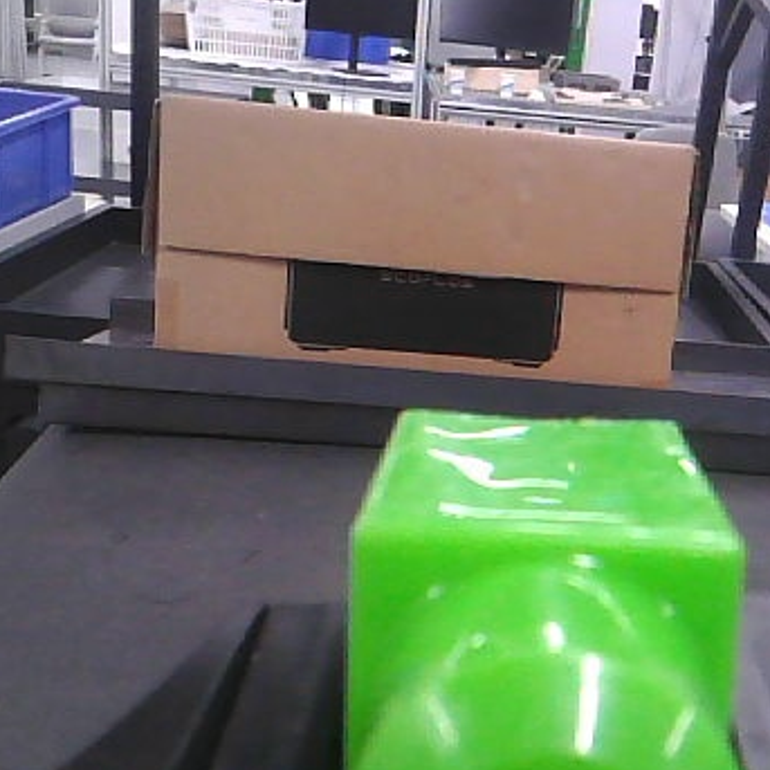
<question>From this photo, how wide is the cardboard box at (x=360, y=239)?</question>
<answer>0.209 m.</answer>
<question>longest dimension the cardboard box at (x=360, y=239)</question>
<answer>0.438 m.</answer>
<question>Need depth of the cardboard box at (x=360, y=239) from the camera.</question>
<answer>0.931 m.</answer>
